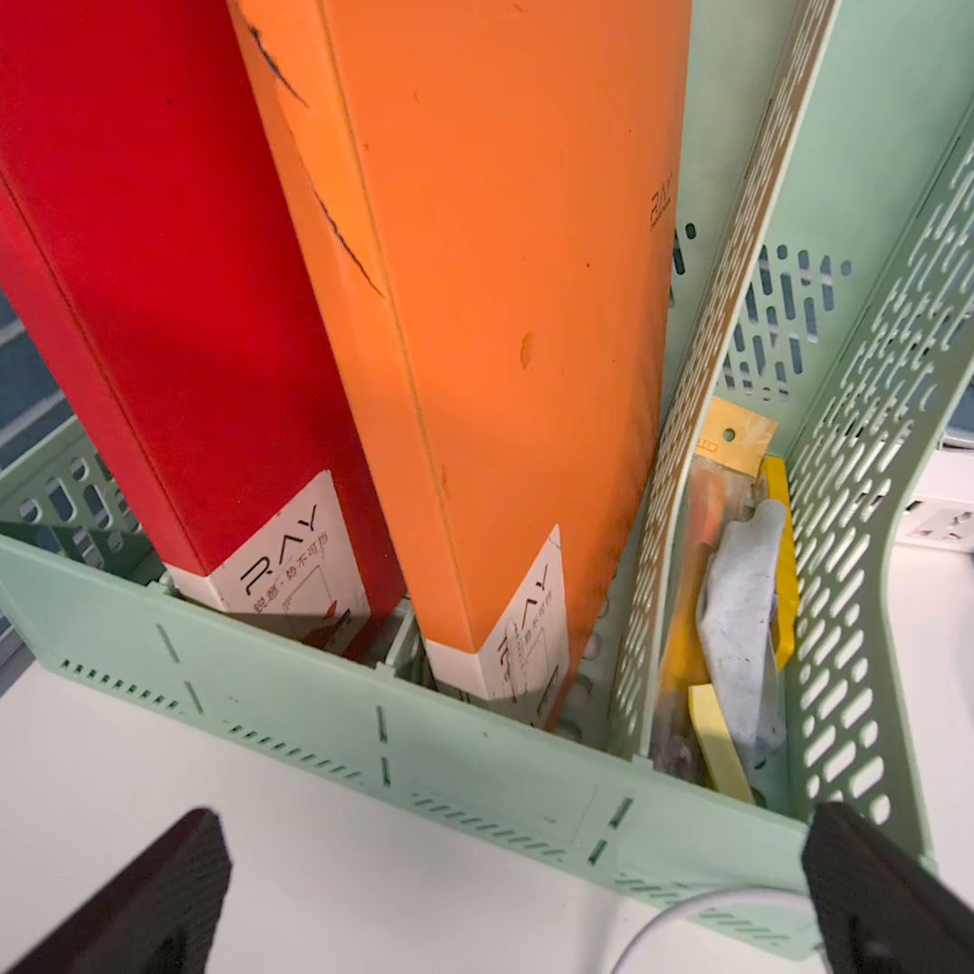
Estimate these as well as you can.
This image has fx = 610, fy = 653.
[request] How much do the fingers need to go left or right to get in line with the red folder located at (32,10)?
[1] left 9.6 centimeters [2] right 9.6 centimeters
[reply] 1
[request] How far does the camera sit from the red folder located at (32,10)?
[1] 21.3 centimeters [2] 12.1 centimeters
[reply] 2
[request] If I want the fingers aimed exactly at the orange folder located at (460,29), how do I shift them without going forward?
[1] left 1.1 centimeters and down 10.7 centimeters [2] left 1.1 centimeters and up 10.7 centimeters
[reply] 2
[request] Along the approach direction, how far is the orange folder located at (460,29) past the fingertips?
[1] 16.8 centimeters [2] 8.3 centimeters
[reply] 2
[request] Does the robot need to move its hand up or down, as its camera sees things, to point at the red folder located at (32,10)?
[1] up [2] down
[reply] 1
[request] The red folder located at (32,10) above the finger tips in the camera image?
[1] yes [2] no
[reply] 1
